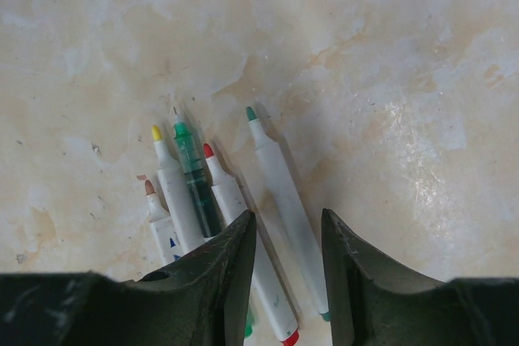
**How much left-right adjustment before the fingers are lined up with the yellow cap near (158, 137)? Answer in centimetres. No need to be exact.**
Left 7 centimetres

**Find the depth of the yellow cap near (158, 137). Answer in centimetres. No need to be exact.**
16 centimetres

